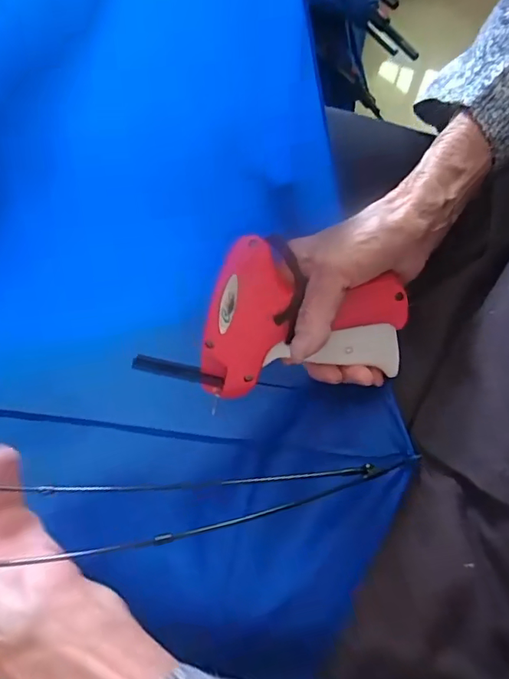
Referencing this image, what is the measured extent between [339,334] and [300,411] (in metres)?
0.059

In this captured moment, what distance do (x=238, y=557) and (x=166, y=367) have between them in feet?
0.396

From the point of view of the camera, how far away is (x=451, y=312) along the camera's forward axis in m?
0.316

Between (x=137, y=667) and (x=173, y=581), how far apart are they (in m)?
0.061

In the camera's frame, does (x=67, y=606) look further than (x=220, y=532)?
No

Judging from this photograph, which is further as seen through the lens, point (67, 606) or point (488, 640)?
point (488, 640)

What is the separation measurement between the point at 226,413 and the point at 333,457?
7.6 centimetres

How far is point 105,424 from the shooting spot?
13.00 inches

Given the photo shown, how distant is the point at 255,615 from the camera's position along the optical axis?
273mm

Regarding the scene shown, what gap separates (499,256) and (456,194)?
0.175 ft

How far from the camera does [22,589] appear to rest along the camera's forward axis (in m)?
0.219

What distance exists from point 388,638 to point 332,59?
847 mm

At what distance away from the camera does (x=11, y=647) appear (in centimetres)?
20.3

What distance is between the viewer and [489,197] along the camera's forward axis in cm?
31.7

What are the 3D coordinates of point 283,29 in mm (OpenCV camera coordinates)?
(20, -212, 332)

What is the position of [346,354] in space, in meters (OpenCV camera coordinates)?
(0.058, 0.009, 0.304)

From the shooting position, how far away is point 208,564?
283 mm

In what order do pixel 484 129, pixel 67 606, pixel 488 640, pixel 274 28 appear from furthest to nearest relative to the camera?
pixel 274 28
pixel 484 129
pixel 488 640
pixel 67 606

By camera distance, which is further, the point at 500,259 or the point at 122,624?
the point at 500,259

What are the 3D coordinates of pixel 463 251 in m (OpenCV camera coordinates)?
(0.138, -0.058, 0.321)

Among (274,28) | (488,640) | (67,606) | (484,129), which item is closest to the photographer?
(67,606)

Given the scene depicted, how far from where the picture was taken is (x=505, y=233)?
31.3 centimetres

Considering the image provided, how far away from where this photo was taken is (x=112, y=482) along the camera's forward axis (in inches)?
12.39
